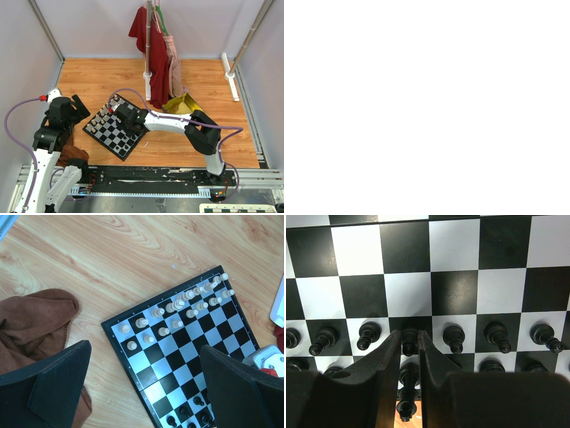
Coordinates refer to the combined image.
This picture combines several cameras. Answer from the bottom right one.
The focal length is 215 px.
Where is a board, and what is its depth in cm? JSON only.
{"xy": [452, 249], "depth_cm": 13.8}
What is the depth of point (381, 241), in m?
0.138
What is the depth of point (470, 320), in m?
0.153
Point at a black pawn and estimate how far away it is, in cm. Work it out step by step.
Pixel: (409, 342)
Edge pixels: (409, 327), (409, 356)
Size in pixels = 356 − 327 = 29 px
Physical size ≈ 2.0 cm
Distance = focal length × physical size / size in pixels = 215 × 2.0 / 29 = 14.8 cm
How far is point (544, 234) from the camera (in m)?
0.133
